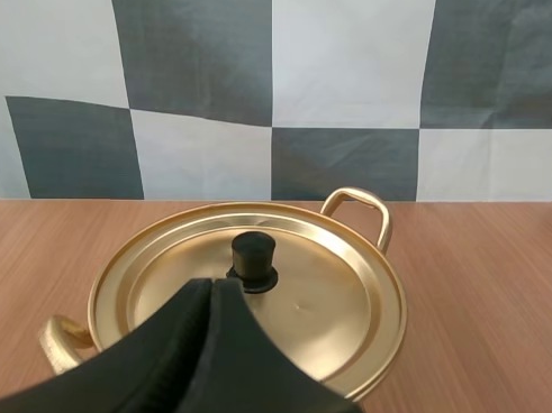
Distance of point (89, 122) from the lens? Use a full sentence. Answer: As far as I can tell, point (89, 122) is 48.1 centimetres from the camera.
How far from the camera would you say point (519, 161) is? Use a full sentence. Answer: The depth at point (519, 161) is 47.4 centimetres.
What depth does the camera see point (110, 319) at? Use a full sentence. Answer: The distance from the camera to point (110, 319) is 21.9 centimetres.
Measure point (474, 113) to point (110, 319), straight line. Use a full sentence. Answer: Taking depth into account, point (474, 113) and point (110, 319) are 40.6 centimetres apart.
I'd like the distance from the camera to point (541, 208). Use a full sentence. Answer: Point (541, 208) is at a depth of 47.0 centimetres.
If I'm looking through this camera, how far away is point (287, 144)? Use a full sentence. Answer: In this image, the depth of point (287, 144) is roughly 45.2 centimetres.
